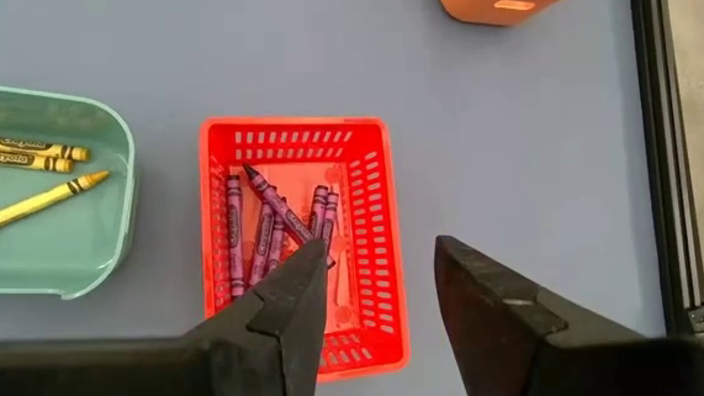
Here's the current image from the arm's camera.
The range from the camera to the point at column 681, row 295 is 35.7 cm.
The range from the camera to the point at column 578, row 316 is 6.6 cm.
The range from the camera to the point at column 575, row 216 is 35.6 cm.
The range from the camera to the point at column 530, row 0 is 31.0 cm.
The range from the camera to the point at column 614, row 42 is 40.2 cm.
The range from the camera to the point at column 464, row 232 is 32.3 cm.
